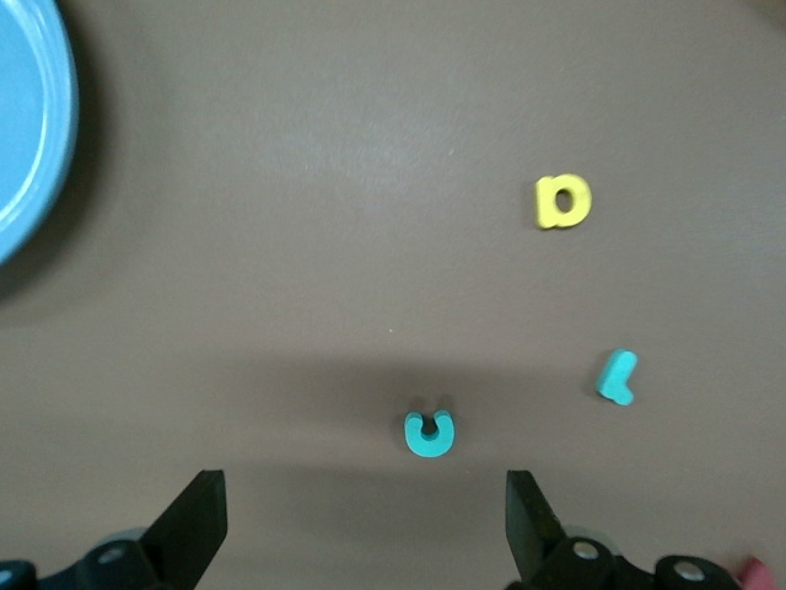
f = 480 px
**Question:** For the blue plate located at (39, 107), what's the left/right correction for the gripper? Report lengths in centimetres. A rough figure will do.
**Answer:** Left 15 cm.

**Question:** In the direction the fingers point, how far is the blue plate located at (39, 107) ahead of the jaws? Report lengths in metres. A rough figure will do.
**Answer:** Roughly 0.06 m.

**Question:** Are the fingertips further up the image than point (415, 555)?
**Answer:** Yes.

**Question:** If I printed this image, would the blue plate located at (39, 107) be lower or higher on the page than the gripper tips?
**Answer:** Higher.

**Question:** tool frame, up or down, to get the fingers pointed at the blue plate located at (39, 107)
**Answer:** Up.

